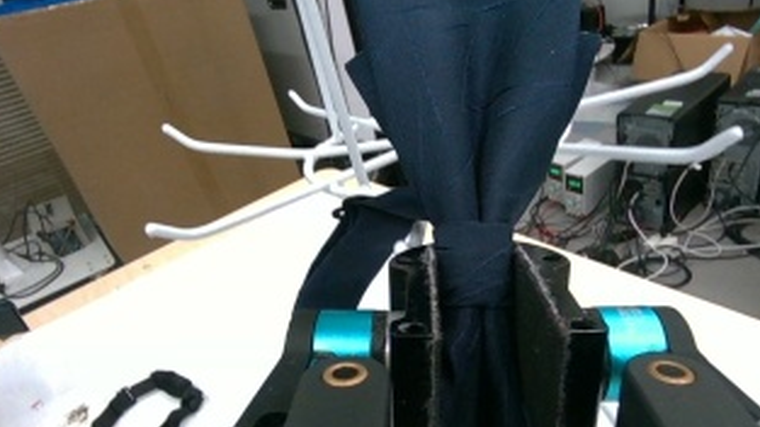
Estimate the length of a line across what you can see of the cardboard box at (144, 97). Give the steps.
Actual span ≈ 74.1 cm
Edge pixels: (54, 142), (255, 44)
Span in the image = √((255 − 54)² + (142 − 44)²) = 224 px
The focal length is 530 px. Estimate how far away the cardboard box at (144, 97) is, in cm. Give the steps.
Distance from the camera = focal length × actual span ÷ span in the image = 530 × 74.1 ÷ 224 = 175.3 cm
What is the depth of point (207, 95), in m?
1.87
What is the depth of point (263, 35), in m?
2.27
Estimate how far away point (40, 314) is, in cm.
59.9
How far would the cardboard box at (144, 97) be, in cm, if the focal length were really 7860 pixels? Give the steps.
Distance from the camera = focal length × actual span ÷ span in the image = 7860 × 74.1 ÷ 224 = 2600.1 cm
